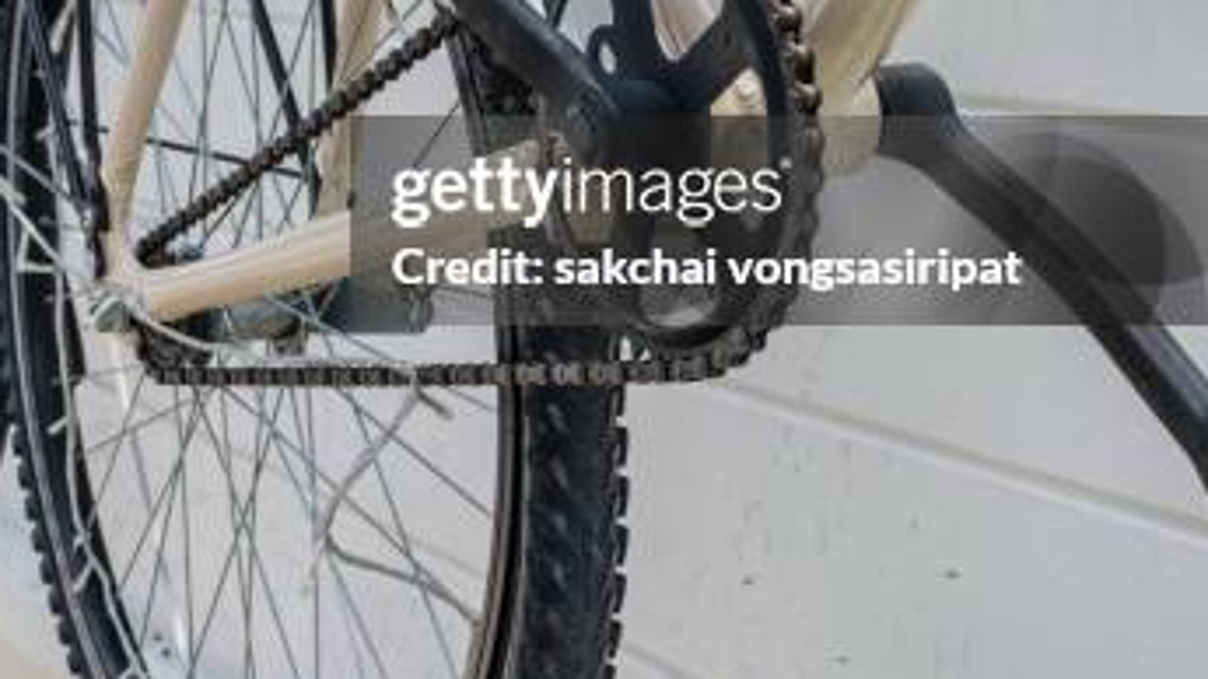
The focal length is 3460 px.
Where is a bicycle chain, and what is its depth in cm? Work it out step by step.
Pixel: (439, 36)
Endpoints: (159, 379), (796, 15)
Size in the image = √((796 − 159)² + (379 − 15)²) = 734 px
Real size ≈ 30.1 cm
Depth = focal length × real size ÷ size in the image = 3460 × 30.1 ÷ 734 = 141.9 cm
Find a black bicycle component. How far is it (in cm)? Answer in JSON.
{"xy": [691, 110], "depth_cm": 141.0}
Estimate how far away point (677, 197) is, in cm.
140.8
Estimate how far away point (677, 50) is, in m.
1.422
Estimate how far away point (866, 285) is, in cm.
148.0
